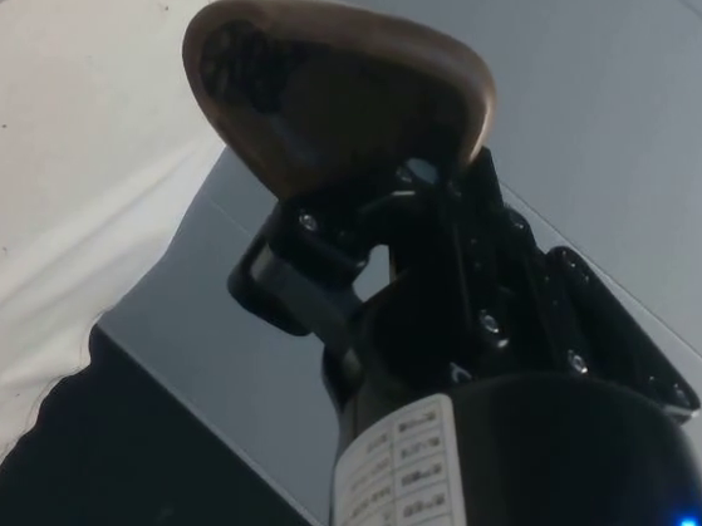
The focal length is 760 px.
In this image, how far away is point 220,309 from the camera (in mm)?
1579

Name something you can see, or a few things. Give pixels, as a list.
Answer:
- cup [338, 87]

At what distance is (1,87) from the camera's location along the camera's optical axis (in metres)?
0.415

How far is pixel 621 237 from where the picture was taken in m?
1.294

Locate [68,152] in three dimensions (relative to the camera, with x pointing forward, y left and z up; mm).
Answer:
(528, 194, 76)

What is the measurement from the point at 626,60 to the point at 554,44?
0.113m

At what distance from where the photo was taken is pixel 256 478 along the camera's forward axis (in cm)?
165.6

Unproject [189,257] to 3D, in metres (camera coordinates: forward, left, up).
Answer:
(1.563, 0.331, 0.010)

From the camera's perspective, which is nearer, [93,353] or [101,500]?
[101,500]

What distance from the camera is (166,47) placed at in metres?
0.532

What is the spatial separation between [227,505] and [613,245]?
0.924 meters

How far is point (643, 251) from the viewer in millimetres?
1290

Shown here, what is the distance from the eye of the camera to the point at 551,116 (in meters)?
1.264

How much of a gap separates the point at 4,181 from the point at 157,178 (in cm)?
21.5

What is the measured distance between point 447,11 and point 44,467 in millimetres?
1095

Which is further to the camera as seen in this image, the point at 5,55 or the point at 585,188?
the point at 585,188

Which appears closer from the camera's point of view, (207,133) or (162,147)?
(162,147)

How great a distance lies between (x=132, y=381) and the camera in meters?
1.638
